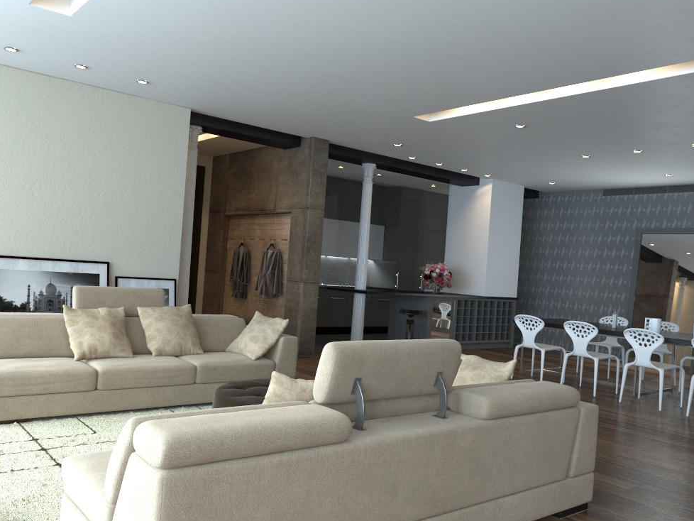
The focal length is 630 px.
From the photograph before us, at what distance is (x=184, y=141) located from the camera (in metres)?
7.38

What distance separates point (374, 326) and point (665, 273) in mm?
5251

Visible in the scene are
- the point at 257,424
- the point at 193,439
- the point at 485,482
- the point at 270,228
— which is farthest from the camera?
the point at 270,228

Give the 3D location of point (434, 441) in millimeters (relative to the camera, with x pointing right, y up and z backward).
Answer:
(372, -766, -2662)

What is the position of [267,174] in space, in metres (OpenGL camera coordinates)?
(-1.18, 1.28, -9.39)

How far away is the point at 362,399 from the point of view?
2.58m

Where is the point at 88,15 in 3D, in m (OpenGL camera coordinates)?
(-1.94, 1.83, -4.73)

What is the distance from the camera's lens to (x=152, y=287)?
716 cm

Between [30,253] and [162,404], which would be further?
[30,253]

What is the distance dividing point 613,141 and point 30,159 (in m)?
6.51

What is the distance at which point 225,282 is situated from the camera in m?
10.4

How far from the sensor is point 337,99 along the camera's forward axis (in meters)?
6.57

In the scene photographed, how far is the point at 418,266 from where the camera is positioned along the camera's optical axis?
13103 mm

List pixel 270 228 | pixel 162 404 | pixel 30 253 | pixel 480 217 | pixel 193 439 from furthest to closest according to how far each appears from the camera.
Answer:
pixel 480 217 → pixel 270 228 → pixel 30 253 → pixel 162 404 → pixel 193 439

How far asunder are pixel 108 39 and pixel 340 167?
6029 millimetres

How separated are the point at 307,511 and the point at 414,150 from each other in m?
7.23

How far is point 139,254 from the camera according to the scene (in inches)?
279

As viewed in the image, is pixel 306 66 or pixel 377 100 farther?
pixel 377 100

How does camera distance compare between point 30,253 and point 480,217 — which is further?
point 480,217

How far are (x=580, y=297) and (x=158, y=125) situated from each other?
8.06 meters

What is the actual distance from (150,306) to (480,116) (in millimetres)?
3953

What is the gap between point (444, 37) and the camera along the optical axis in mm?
4650

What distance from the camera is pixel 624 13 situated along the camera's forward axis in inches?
158
